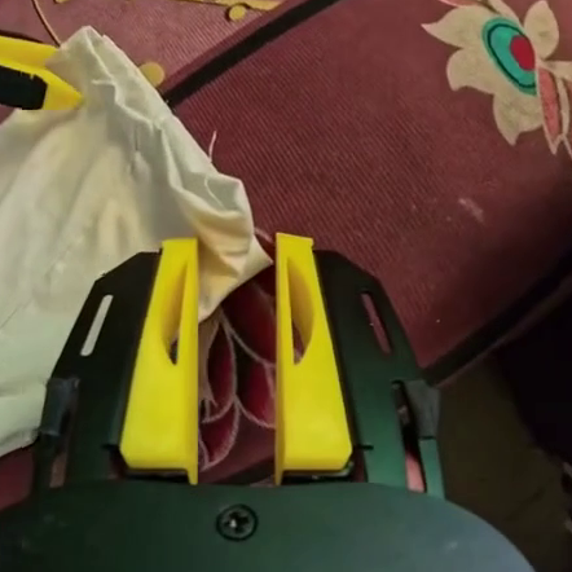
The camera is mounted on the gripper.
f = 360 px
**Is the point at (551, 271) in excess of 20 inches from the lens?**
no

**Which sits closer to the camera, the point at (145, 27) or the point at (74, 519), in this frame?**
the point at (74, 519)

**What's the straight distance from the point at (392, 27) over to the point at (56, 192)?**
approx. 12.2 inches

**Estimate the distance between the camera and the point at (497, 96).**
approx. 8.9 inches

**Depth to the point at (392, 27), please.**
approx. 9.6 inches

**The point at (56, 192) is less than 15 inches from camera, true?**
yes

